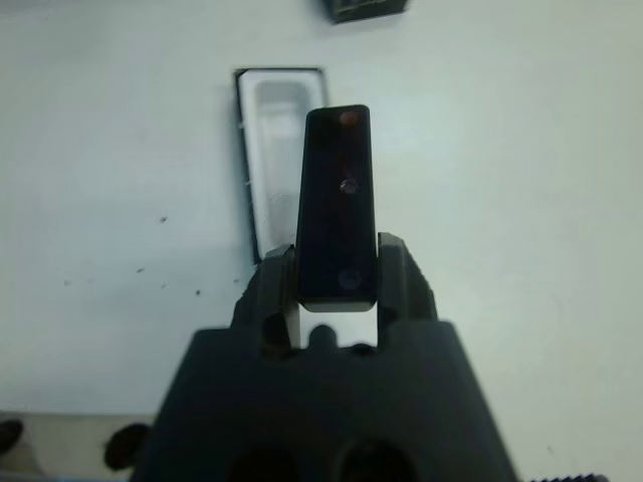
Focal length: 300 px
What's the camera depth reading for pixel (341, 293)? Roughly is fine.
96 millimeters
What's the camera depth reading for pixel (5, 269)? Roughly is fine.
146 millimeters
What's the camera depth reading for pixel (615, 338)? Roughly is fine.
206 millimeters
What's the camera depth reading for pixel (556, 114)? Roughly is fine.
217 millimeters
